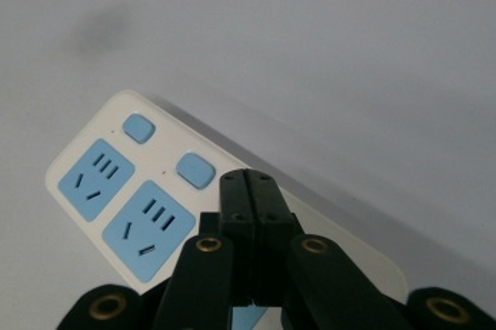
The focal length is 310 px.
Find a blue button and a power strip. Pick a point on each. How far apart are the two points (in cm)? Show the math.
Blue button: at (195, 169), depth ≈ 13.7 cm
Power strip: at (137, 169), depth ≈ 14.8 cm
Gap across the image ≈ 2.8 cm
Depth gap = 14.8 - 13.7 = 1.1 cm
Distance = sqrt(gap across the image^2 + depth gap^2) = sqrt(2.8^2 + 1.1^2) = 3.0 cm
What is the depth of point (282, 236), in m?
0.07
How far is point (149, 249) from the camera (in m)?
0.13
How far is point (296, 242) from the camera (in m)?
0.07
